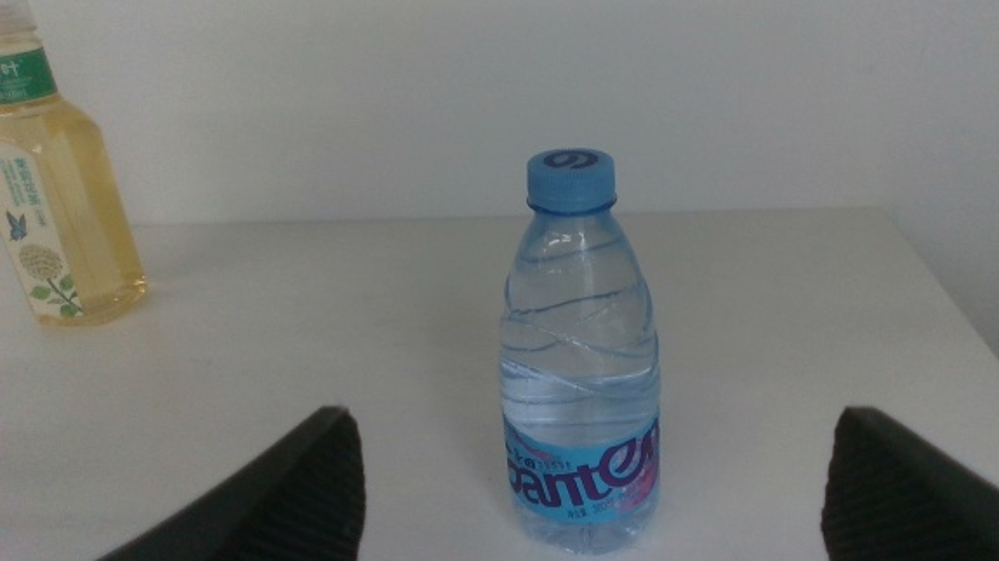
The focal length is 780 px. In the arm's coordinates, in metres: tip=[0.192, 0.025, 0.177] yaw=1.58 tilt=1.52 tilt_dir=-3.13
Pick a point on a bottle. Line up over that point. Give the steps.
Bottle: at (581, 370)
Where the gripper would land: below the image
Gap right in the image: about -0.003 m
Gap up in the image: about 0.141 m
Image right, in the arm's axes = (cos(yaw), sin(yaw)) = (cos(1.58), sin(1.58)) = (-0.009, 1.000)
Image up, in the arm's axes = (-sin(yaw), cos(yaw)) = (-1.000, -0.009)
Move = gap right * image right + gap up * image up = -0.003 * (-0.009, 1.000) + 0.141 * (-1.000, -0.009) = (-0.141, -0.004) m
New position = tip + move = (0.192, 0.025) + (-0.141, -0.004) = (0.051, 0.021) m
Length of the move = sqrt((-0.141)^2 + (-0.004)^2) = 0.141 m
Lined up already (within 0.02 m)? 0.141 >= 0.02, so no
